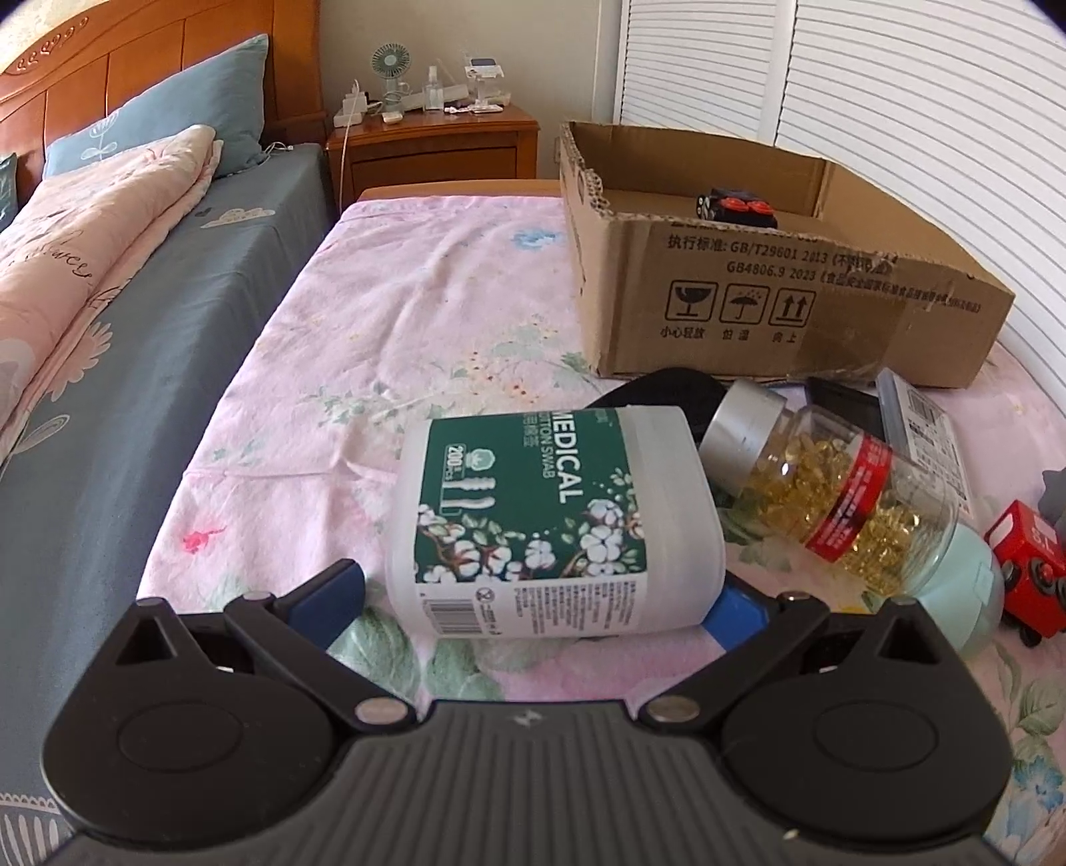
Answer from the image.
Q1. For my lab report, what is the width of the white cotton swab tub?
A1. About 79 millimetres.

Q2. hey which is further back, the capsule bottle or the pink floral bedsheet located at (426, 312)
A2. The pink floral bedsheet.

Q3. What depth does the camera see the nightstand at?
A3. About 902 millimetres.

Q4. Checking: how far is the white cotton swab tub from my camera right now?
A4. About 113 millimetres.

